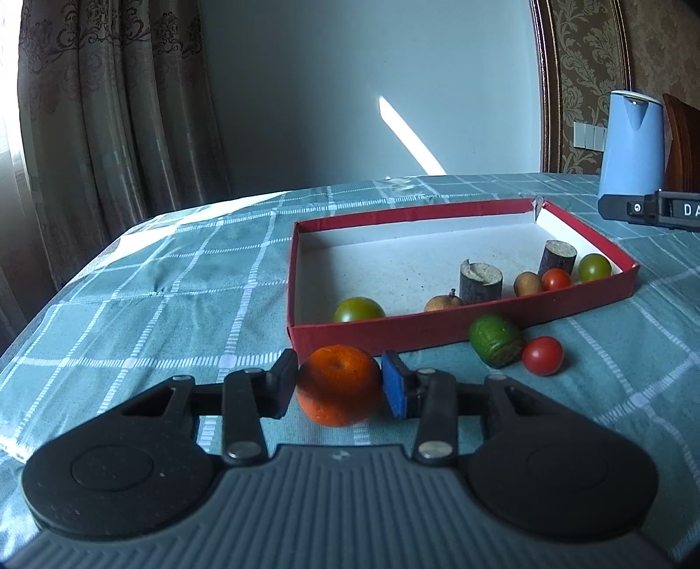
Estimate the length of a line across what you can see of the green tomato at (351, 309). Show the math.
True size ≈ 3.0 cm
Edges: (335, 311), (380, 306)
Apparent size = √((380 - 335)² + (311 - 306)²) = 45 px
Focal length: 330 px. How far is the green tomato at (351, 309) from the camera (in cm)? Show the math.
Depth = focal length · true size / apparent size = 330 · 3.0 / 45 = 22.0 cm
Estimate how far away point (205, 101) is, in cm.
108.8
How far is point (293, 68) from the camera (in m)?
1.022
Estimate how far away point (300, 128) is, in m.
1.135
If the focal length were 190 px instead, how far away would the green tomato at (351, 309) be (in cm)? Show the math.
Depth = focal length · true size / apparent size = 190 · 3.0 / 45 = 12.7 cm
